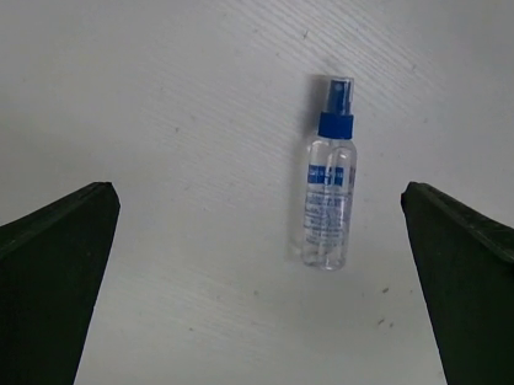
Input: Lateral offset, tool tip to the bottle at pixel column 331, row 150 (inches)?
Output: 1.6 right
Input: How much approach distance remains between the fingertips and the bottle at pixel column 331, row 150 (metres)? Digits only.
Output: 0.110
